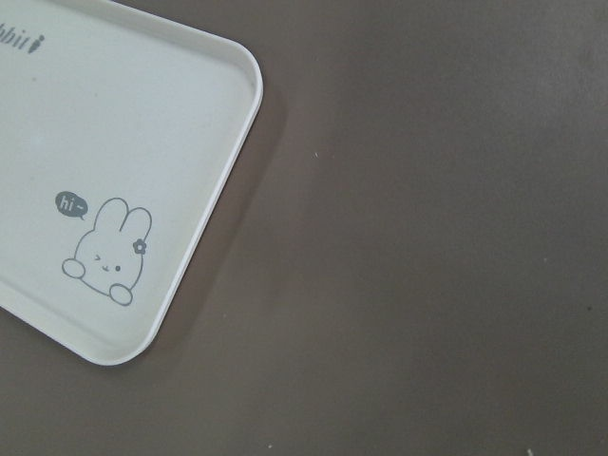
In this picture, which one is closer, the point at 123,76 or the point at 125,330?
the point at 125,330

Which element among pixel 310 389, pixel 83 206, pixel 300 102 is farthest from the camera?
pixel 83 206

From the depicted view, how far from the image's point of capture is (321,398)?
0.251m

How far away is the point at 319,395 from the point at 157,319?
0.352 ft

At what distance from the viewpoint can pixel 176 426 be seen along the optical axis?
26.9cm

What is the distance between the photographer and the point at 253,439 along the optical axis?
25.7cm

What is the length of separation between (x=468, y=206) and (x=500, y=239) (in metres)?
0.024

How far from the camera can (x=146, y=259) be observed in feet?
0.940

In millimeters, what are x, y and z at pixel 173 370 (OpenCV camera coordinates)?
(-82, 90, 273)

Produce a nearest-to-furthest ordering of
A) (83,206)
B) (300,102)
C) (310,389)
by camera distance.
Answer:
(310,389), (300,102), (83,206)

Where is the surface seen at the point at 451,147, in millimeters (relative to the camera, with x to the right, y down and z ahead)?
(84, -45, 252)

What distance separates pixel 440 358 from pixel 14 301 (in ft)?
0.931

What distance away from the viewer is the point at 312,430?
25.0cm

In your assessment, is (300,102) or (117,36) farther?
(117,36)

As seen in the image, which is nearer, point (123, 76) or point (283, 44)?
point (283, 44)

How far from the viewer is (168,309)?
0.279m

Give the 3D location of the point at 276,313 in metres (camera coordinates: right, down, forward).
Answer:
(-0.017, 0.052, 0.263)

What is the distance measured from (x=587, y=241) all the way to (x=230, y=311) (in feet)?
0.666

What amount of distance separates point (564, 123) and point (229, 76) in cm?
20.3

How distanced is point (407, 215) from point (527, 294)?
76mm

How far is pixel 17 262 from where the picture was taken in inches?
12.19

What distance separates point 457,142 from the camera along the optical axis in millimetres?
252

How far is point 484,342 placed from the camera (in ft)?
0.772
